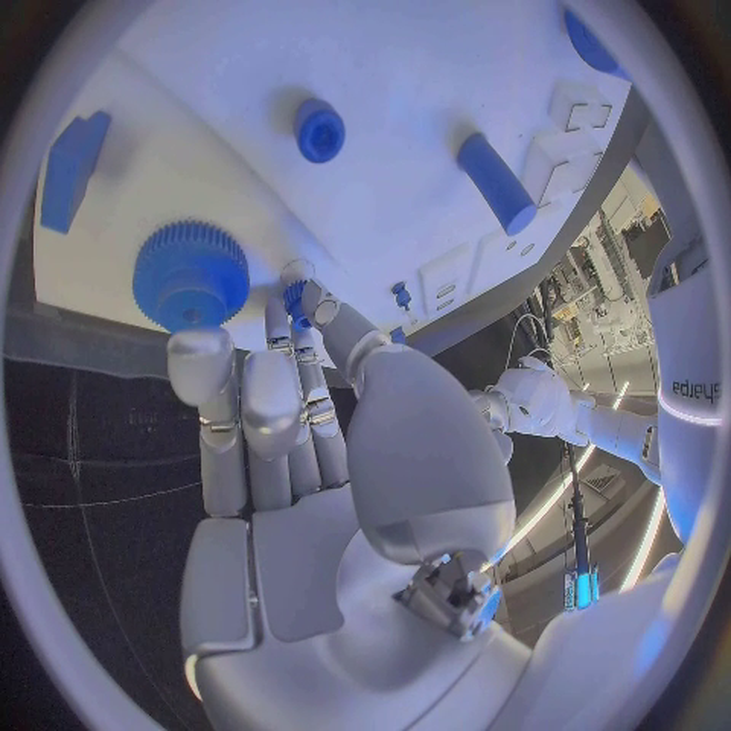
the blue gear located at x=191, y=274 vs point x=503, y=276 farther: point x=503, y=276
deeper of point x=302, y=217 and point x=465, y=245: point x=465, y=245
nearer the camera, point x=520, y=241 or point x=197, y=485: point x=520, y=241
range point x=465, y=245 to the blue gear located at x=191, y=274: 199 millimeters
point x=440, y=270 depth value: 173 millimeters
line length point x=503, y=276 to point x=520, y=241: 90 millimeters
